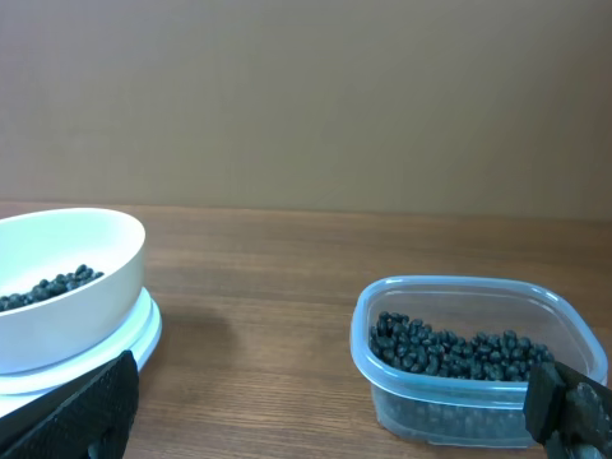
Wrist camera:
Prompt: What is the lateral distance, with direction, from the gripper tips to the bowl @ (15, 250)?
Response: left by 29.0 cm

Prompt: How far forward, along the gripper's axis, is the bowl @ (15, 250) from the tips of the jaws?
Response: 25.0 cm

